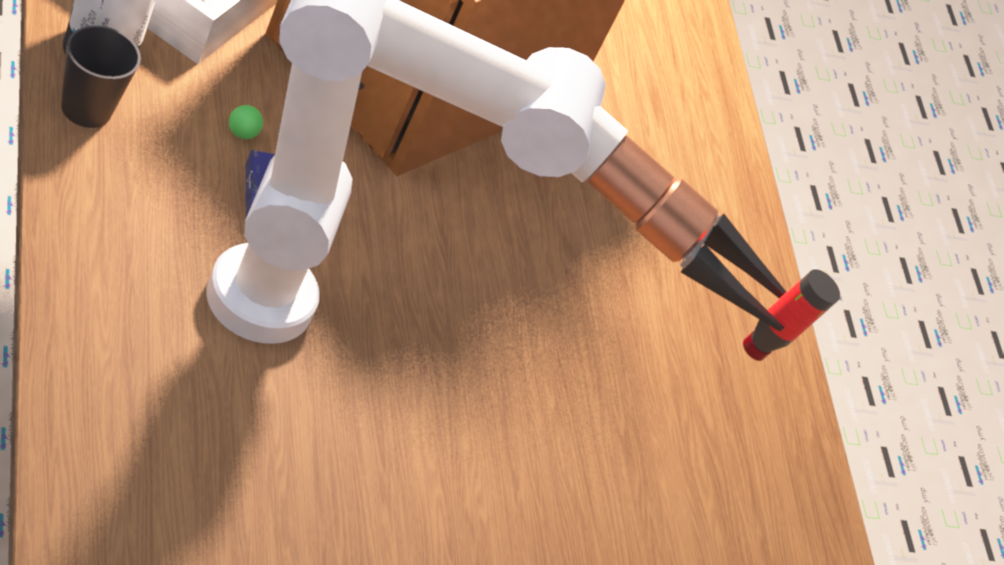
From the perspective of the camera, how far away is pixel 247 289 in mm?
2540

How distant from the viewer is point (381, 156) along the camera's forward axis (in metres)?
2.788

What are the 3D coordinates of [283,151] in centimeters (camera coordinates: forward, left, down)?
(239.5, 22.4, -13.4)

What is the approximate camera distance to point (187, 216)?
264.2 cm

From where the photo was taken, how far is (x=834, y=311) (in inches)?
170.48

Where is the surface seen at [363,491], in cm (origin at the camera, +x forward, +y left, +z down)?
(247.4, 14.6, 22.1)

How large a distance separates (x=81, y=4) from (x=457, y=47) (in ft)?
1.870

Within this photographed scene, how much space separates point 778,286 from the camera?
8.087 ft

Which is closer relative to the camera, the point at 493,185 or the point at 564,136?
the point at 564,136

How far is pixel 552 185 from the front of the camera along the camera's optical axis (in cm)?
288.3

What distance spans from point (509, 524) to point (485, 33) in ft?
1.863

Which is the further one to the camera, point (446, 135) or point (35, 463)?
point (446, 135)

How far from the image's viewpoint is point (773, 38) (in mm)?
4809

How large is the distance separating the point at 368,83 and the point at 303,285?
0.299 m

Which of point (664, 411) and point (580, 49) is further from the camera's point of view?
point (580, 49)

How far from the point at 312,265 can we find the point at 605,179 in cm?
32.4

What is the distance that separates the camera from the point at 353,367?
258.1 cm
